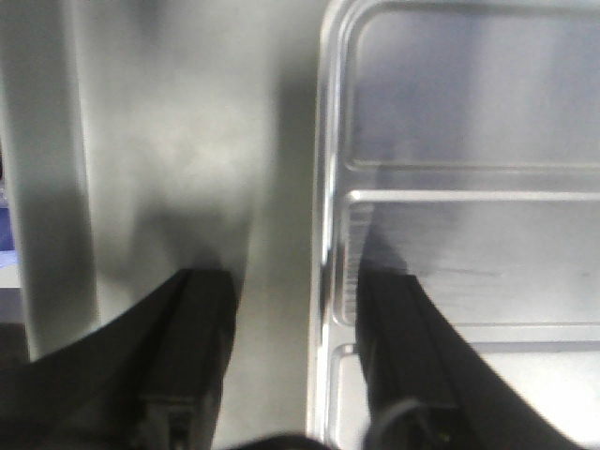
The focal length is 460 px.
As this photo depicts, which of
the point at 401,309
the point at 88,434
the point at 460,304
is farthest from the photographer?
the point at 460,304

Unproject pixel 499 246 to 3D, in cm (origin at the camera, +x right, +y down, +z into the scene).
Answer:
(5.6, 1.1, 12.3)

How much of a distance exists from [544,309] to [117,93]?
0.13 m

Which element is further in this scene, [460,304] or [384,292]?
[460,304]

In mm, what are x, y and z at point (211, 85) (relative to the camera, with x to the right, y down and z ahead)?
(-19, -28, 111)

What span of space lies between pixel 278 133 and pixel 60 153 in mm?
51

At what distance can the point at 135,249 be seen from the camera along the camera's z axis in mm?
124

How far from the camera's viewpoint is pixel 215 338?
0.318 feet

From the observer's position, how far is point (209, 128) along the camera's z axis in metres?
0.11

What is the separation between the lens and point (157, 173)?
4.59 inches

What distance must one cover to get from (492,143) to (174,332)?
0.284 ft

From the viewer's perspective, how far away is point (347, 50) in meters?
0.11

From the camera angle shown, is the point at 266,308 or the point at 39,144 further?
the point at 266,308

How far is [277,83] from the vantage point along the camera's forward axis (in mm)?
111

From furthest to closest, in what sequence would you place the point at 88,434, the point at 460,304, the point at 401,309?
1. the point at 460,304
2. the point at 401,309
3. the point at 88,434

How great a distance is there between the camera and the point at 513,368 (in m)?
0.13

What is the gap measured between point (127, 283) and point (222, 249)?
0.091ft

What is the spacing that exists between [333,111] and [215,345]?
5.9cm

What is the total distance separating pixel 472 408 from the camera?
0.07 meters

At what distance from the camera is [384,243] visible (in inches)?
4.75

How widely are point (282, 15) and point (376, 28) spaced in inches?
0.86

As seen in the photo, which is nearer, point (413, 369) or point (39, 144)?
point (413, 369)

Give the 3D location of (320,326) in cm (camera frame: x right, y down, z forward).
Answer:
(0.9, 3.4, 12.8)
